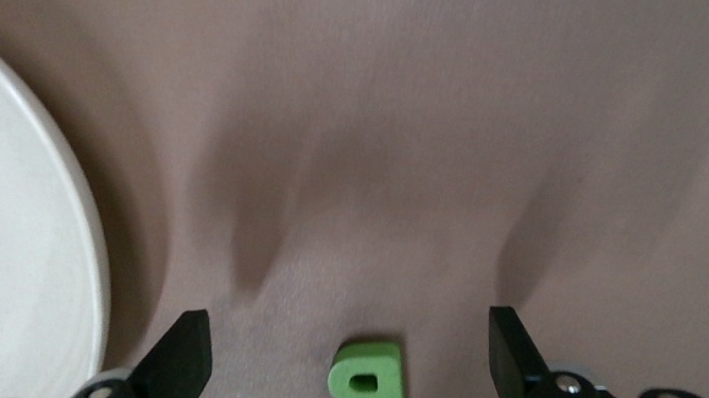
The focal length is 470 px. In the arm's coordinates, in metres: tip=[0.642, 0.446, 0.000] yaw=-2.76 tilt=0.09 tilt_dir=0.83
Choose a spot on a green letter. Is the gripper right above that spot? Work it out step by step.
Green letter: at (366, 375)
Spot straight below the gripper: (350, 314)
Error right in the image ≈ 0.005 m
Error up in the image ≈ -0.022 m
Image right, in the arm's axes = (cos(yaw), sin(yaw)) = (cos(-2.76), sin(-2.76)) = (-0.928, -0.372)
Image up, in the arm's axes = (-sin(yaw), cos(yaw)) = (0.372, -0.928)
Move = error right * image right + error up * image up = 0.005 * (-0.928, -0.372) + (-0.022) * (0.372, -0.928) = (-0.013, 0.019) m
Target = tip + move = (0.642, 0.446) + (-0.013, 0.019) = (0.629, 0.465) m
Length of the move = sqrt((-0.013)^2 + 0.019^2) = 0.023 m
Lined up (within 0.02 m)? 0.023 >= 0.02, so no
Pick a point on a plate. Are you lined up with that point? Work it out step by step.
Plate: at (48, 267)
Spot straight below the gripper: (350, 314)
Error right in the image ≈ -0.105 m
Error up in the image ≈ 0.017 m
Image right, in the arm's axes = (cos(yaw), sin(yaw)) = (cos(-2.76), sin(-2.76)) = (-0.928, -0.372)
Image up, in the arm's axes = (-sin(yaw), cos(yaw)) = (0.372, -0.928)
Move = error right * image right + error up * image up = -0.105 * (-0.928, -0.372) + 0.017 * (0.372, -0.928) = (0.104, 0.023) m
Target = tip + move = (0.642, 0.446) + (0.104, 0.023) = (0.746, 0.469) m
Length of the move = sqrt(0.104^2 + 0.023^2) = 0.107 m
Lined up (within 0.02 m)? 0.107 >= 0.02, so no
